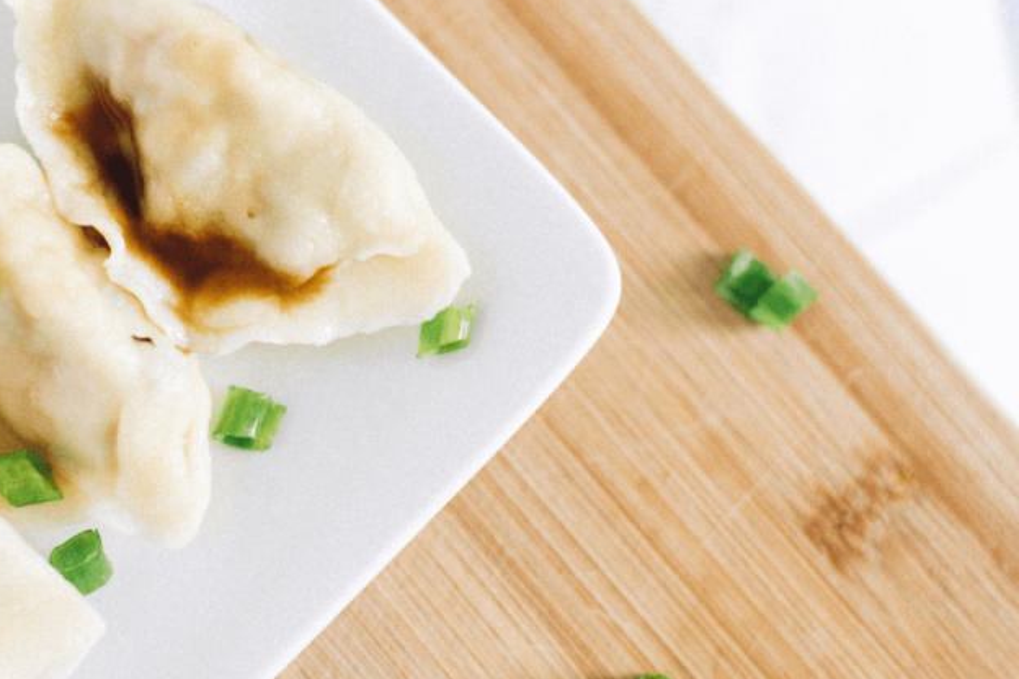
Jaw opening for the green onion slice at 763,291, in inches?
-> 0.4 in
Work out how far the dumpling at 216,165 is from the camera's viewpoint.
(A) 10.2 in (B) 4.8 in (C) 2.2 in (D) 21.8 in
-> (A)
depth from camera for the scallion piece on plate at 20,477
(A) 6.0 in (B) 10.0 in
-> (B)
